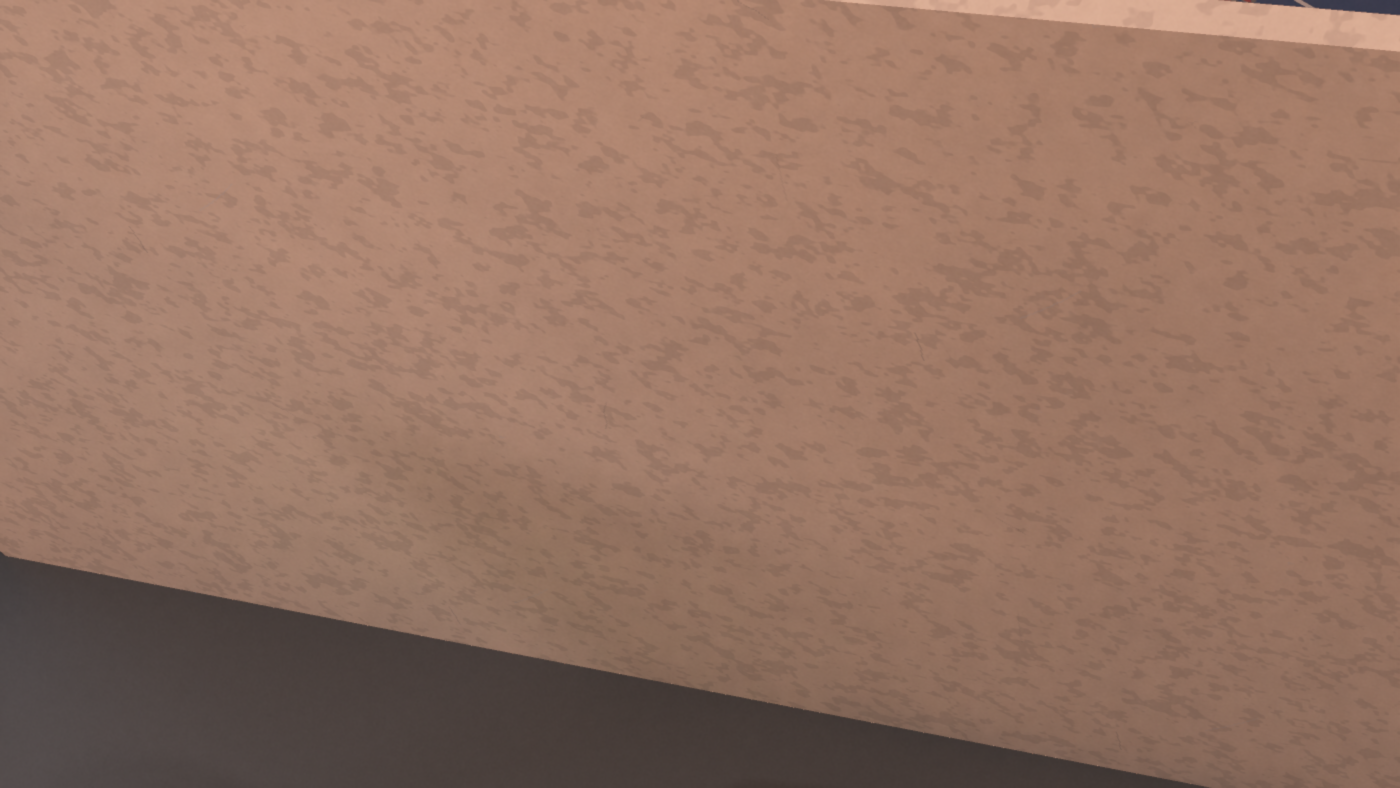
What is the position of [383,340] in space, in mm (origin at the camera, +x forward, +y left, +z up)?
(493, 48, 8)

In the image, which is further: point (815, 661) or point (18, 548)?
point (18, 548)

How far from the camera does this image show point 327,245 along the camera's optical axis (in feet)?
1.539

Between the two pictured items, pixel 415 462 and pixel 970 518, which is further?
pixel 415 462

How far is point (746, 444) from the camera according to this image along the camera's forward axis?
1.582 ft

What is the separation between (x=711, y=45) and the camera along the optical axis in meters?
0.384

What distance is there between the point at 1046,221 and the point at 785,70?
1.49 inches

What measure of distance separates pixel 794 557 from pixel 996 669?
0.133 ft

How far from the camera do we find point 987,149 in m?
0.384

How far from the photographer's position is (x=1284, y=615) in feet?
1.550

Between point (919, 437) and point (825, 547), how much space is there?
0.168 feet

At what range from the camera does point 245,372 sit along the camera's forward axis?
52.3 cm

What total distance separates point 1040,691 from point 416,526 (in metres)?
0.111

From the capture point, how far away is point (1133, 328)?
41.1 cm

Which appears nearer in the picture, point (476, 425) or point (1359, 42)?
point (1359, 42)

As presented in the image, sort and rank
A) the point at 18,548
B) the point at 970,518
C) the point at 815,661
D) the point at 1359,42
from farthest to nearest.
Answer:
the point at 18,548 > the point at 815,661 > the point at 970,518 > the point at 1359,42

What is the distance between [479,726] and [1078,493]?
0.172m

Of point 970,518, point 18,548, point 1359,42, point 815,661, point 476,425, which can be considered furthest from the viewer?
point 18,548

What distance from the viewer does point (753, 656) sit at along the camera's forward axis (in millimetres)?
560

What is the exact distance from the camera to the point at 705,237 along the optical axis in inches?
16.84

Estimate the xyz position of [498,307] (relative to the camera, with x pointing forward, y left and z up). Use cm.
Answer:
(46.9, 2.9, 1.2)

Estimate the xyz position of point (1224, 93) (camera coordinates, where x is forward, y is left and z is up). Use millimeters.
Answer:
(356, -58, 33)

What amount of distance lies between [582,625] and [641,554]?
0.143ft
